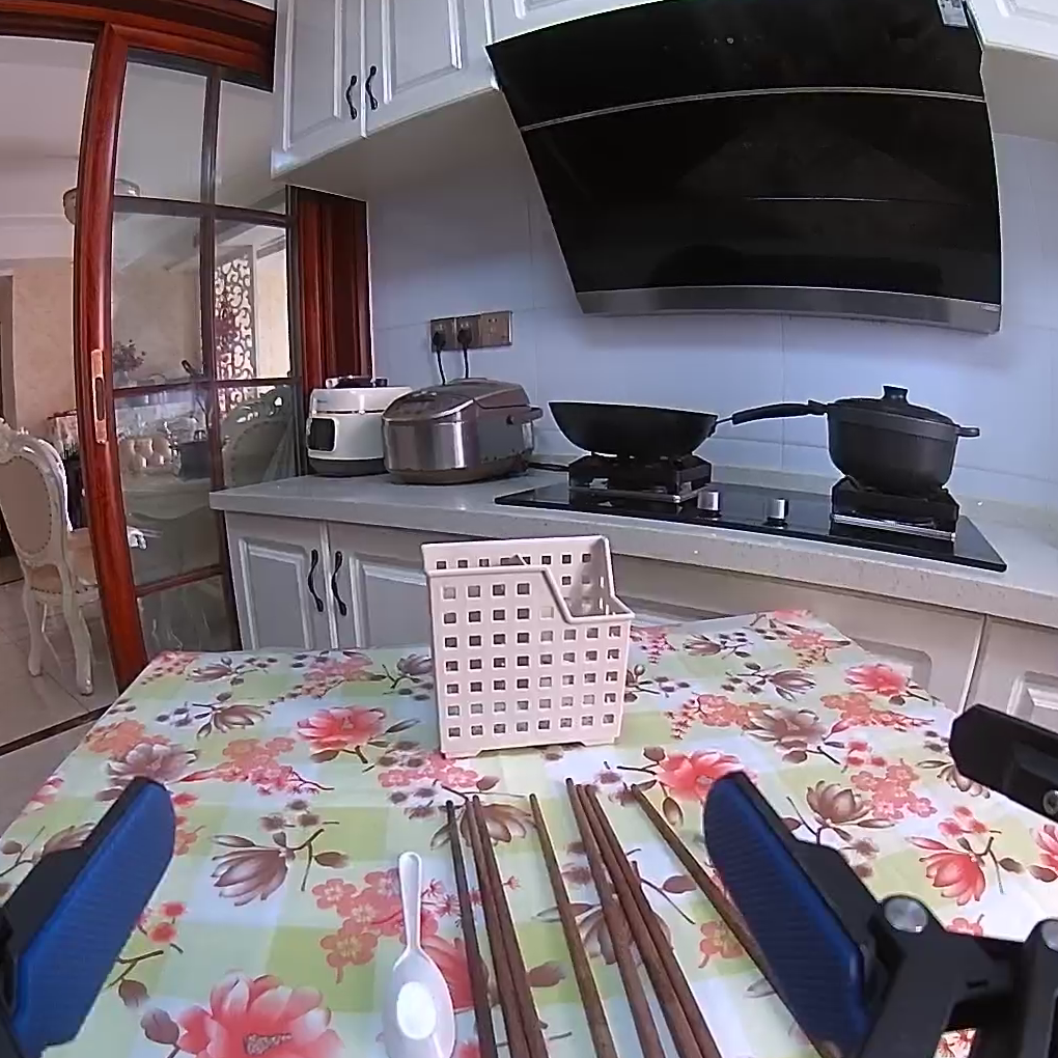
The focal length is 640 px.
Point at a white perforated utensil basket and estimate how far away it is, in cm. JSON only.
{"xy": [532, 624], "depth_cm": 44.5}
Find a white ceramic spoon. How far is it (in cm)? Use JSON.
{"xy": [417, 1032], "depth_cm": 23.2}
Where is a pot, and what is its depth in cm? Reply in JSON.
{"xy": [895, 446], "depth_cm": 73.9}
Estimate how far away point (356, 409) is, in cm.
149.4
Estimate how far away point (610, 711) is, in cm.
47.2
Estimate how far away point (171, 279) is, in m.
1.406
